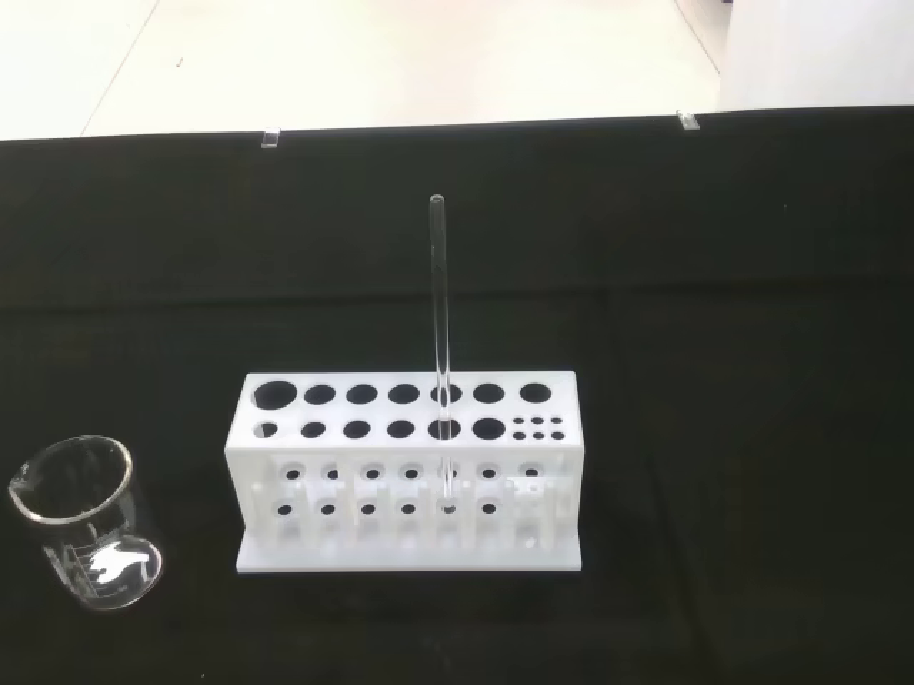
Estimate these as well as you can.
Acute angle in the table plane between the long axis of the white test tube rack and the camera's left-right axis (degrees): 1
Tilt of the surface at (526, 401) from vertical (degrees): 89
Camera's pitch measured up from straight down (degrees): 49
